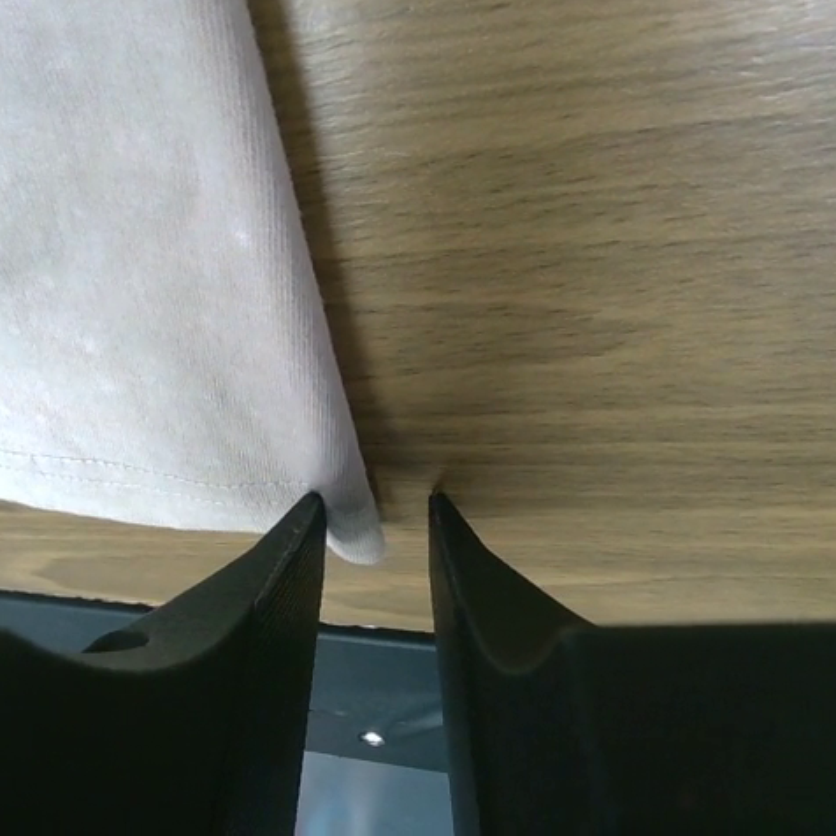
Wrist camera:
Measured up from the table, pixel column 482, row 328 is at 0.0 in.
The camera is 3.2 in above the table.
